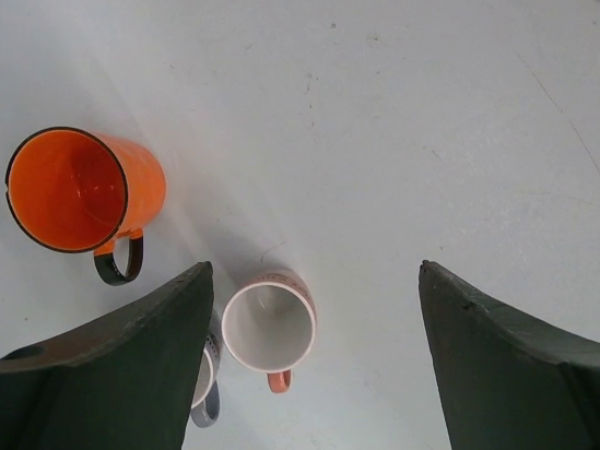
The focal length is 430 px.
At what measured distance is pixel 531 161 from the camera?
0.367 meters

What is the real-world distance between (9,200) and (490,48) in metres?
0.395

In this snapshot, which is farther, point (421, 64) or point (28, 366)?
point (421, 64)

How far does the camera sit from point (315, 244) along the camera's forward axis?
1.267 ft

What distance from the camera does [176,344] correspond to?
113 mm

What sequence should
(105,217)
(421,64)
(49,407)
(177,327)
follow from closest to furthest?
(49,407) < (177,327) < (421,64) < (105,217)

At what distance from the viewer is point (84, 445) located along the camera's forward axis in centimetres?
7.2

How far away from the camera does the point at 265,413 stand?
410mm

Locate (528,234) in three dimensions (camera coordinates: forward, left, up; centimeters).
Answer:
(37.5, -20.7, -0.8)

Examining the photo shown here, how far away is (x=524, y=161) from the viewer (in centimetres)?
36.7

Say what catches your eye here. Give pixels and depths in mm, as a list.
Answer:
- grey handle (206, 417): 340 mm
- orange mug (78, 190): 382 mm
- orange handle (280, 382): 329 mm

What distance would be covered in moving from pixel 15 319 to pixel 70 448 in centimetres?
41.2

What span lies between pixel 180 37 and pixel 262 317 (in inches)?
9.93

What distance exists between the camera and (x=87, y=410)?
0.072 metres

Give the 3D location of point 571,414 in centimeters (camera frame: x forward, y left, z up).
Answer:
(5.8, -3.9, -2.7)

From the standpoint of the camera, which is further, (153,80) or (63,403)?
(153,80)

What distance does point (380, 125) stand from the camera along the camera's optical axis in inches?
14.56

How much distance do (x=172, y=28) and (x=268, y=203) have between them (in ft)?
0.562
